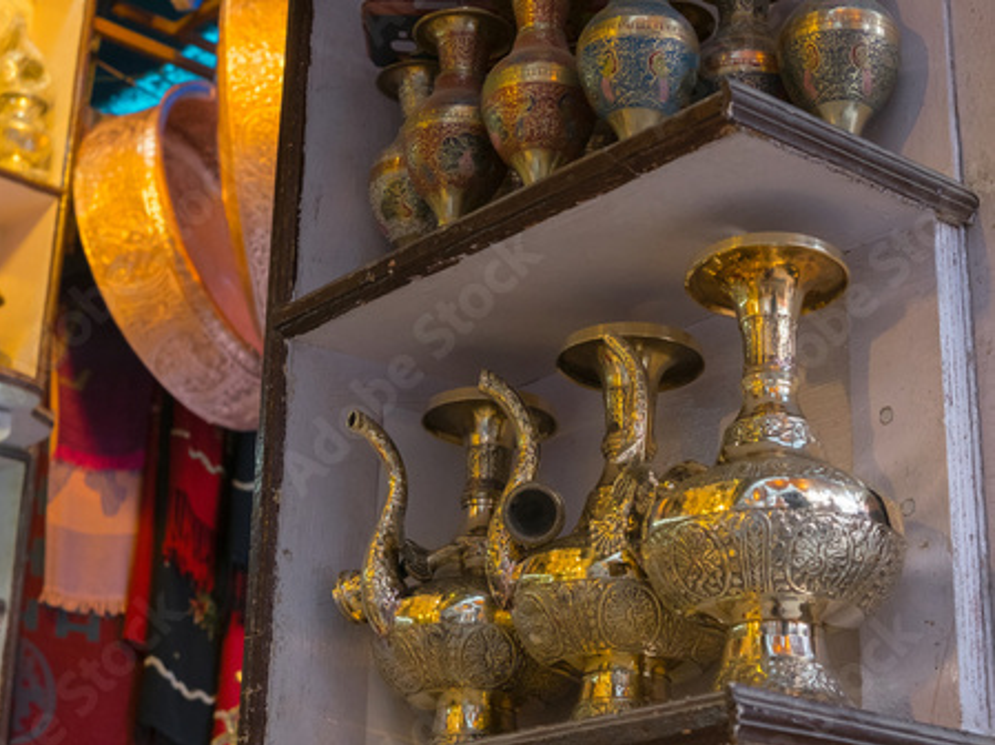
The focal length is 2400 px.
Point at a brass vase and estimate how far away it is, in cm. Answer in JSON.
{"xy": [772, 491], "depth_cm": 129.1}
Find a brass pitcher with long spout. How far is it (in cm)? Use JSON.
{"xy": [601, 550], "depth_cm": 140.5}
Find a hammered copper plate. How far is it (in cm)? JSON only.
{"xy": [171, 251], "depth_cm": 257.6}
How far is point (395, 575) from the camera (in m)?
1.58
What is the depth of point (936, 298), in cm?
137.3
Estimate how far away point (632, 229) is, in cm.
145.7
